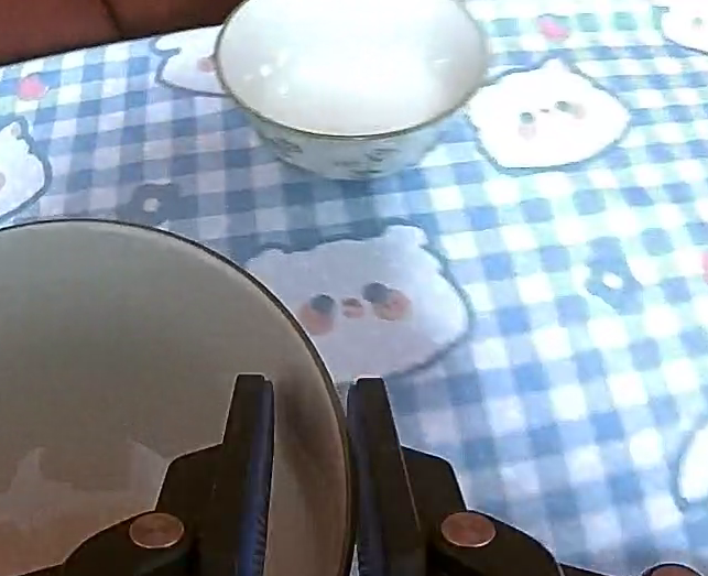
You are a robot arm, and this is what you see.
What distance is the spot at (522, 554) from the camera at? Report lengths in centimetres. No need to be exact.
8
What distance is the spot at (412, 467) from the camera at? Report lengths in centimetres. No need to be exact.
10
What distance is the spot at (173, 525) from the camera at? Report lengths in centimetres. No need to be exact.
8
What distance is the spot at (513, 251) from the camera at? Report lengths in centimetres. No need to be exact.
33
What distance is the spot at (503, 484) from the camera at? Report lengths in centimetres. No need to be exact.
27
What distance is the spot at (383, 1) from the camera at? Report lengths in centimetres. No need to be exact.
33
